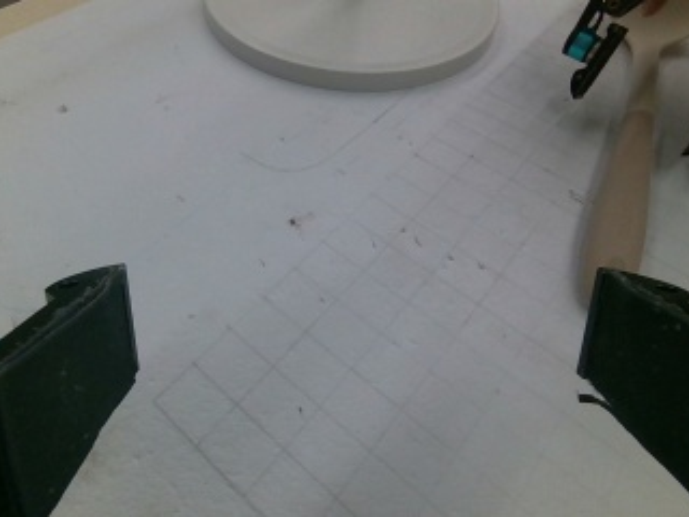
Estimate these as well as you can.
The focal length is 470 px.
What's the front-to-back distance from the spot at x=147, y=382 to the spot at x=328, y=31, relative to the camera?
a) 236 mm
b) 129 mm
b
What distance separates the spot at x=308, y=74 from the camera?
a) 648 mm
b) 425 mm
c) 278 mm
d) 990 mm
c
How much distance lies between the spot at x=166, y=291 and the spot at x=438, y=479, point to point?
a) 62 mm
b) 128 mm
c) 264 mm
b
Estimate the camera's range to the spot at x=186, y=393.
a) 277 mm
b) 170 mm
b
